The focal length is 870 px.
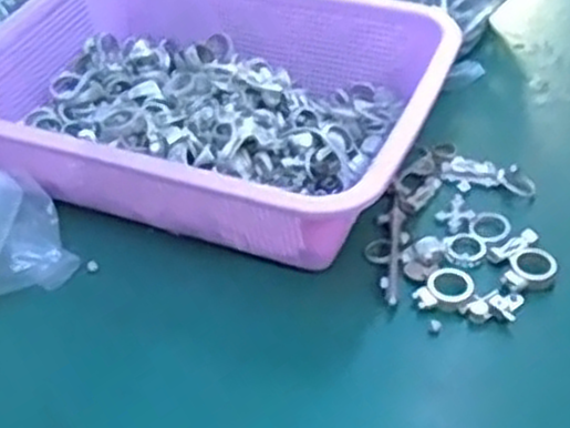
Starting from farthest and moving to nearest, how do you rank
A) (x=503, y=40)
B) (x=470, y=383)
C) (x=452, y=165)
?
(x=503, y=40), (x=452, y=165), (x=470, y=383)

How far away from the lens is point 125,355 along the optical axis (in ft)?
1.573

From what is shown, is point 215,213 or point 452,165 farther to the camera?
point 452,165

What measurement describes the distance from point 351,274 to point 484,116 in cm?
18.9

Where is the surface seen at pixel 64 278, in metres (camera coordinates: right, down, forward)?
(-0.131, 0.039, 0.511)

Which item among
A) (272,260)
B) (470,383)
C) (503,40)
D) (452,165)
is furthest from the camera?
(503,40)

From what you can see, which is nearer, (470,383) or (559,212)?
(470,383)

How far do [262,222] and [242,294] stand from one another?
0.050 metres

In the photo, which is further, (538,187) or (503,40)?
(503,40)

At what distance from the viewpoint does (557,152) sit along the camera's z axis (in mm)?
602

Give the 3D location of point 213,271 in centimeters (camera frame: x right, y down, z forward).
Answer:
(-4.3, 3.4, 52.0)

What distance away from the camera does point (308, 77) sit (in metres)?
0.635

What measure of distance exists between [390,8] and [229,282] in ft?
0.735

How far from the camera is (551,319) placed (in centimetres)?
48.6

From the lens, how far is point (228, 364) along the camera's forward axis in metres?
0.470

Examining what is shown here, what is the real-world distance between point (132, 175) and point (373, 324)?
16.0 cm

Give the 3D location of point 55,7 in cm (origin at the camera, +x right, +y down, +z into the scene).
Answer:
(-17.0, -15.3, 63.9)

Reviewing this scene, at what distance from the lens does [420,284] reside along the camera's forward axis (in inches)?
19.67

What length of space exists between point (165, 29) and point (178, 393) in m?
0.310

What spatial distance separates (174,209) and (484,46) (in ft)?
1.051

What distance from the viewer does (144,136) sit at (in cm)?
55.9

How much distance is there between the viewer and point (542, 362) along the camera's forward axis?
0.466 m

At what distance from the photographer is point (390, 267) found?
20.23 inches
